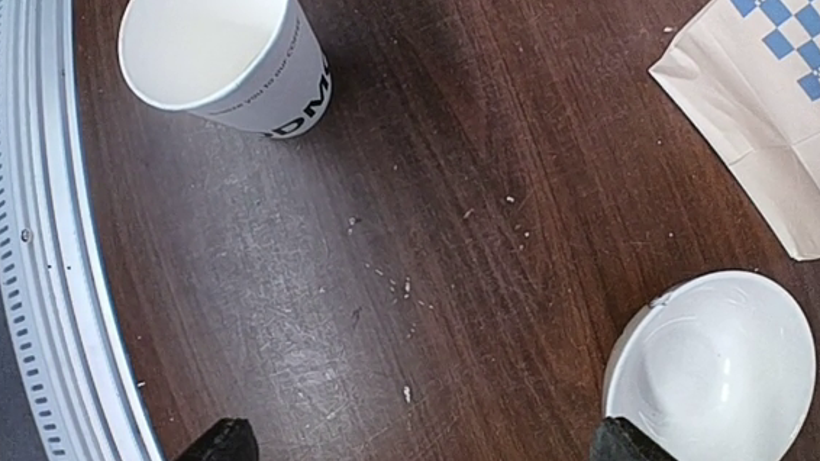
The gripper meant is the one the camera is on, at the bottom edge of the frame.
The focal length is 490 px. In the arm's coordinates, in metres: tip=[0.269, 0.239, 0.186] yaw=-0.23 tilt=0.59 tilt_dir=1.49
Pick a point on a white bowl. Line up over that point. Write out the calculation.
White bowl: pixel (712, 368)
Spot straight below the gripper: (453, 342)
Error right in the picture ≈ 0.150 m
Error up in the picture ≈ -0.025 m
Picture right, in the arm's axes = (cos(yaw), sin(yaw)) = (cos(-0.23), sin(-0.23)) = (0.974, -0.228)
Picture up, in the arm's axes = (-sin(yaw), cos(yaw)) = (0.228, 0.974)
Move = error right * picture right + error up * picture up = 0.150 * (0.974, -0.228) + (-0.025) * (0.228, 0.974) = (0.140, -0.059) m
New position = tip + move = (0.269, 0.239) + (0.140, -0.059) = (0.409, 0.180) m
Length of the move = sqrt(0.140^2 + (-0.059)^2) = 0.152 m
Lined up before the move (within 0.02 m)? 0.152 >= 0.02, so no
